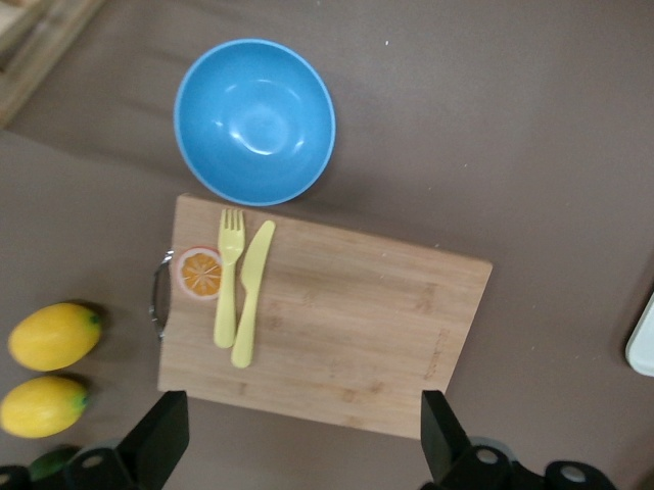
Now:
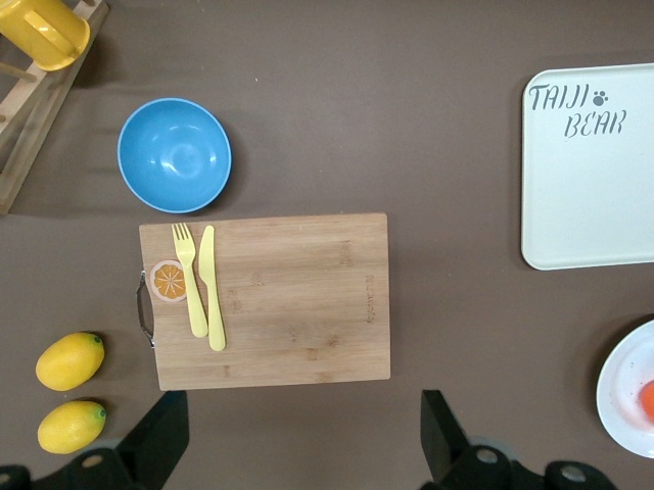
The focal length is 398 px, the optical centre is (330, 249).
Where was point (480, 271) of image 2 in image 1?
[570, 353]
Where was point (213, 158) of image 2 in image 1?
[301, 141]
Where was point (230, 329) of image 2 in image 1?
[260, 346]
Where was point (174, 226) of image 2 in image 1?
[225, 210]
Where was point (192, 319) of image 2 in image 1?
[218, 324]
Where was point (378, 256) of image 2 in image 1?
[464, 311]
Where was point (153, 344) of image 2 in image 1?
[162, 338]
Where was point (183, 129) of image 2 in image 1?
[272, 86]
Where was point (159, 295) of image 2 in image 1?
[184, 287]
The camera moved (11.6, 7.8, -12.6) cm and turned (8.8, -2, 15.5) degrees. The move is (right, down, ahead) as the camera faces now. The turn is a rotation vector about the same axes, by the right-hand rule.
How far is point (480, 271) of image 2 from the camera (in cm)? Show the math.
In image 1: (570, 353)
Lens distortion: small
Corrected for the turn = (570, 353) rotated by (-8.8, 2, -15.5) degrees = (629, 348)
Parallax in x = 629 - 480 = 149 px
Pixels from centre = 629 - 330 = 299 px
Depth = (focal length * move right - pixels from centre * move ahead) / parallax = (398 * 11.6 - 299 * (-12.6)) / 149 = (4616.8 - (-3767.4)) / 149 = 8384.2 / 149 = 56.3 cm
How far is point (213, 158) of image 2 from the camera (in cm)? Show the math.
In image 1: (301, 141)
Lens distortion: small
Corrected for the turn = (301, 141) rotated by (-8.8, 2, -15.5) degrees = (297, 213)
Parallax in x = 297 - 213 = 84 px
Pixels from centre = 297 - 330 = -33 px
Depth = (focal length * move right - pixels from centre * move ahead) / parallax = (398 * 11.6 - (-33) * (-12.6)) / 84 = (4616.8 - 415.8) / 84 = 4201 / 84 = 50.0 cm
